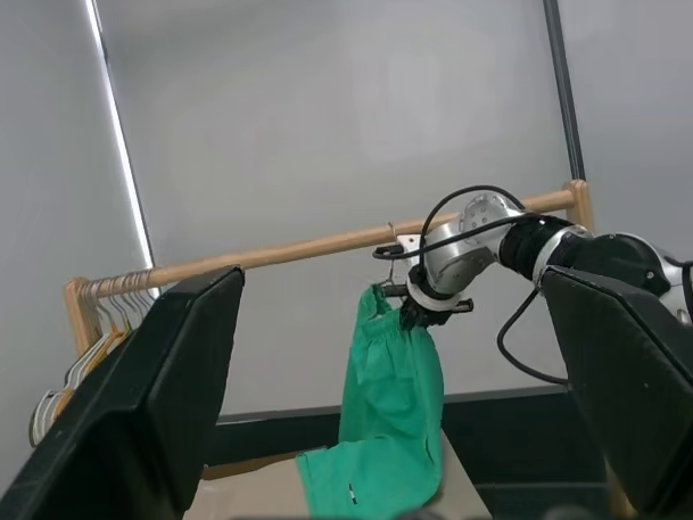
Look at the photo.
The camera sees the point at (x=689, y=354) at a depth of 6.6 cm.
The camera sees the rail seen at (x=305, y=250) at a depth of 65.0 cm.
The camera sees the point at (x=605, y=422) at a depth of 8.2 cm.
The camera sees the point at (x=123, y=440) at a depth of 6.0 cm.
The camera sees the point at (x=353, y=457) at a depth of 60.6 cm.
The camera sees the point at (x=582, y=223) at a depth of 57.5 cm.
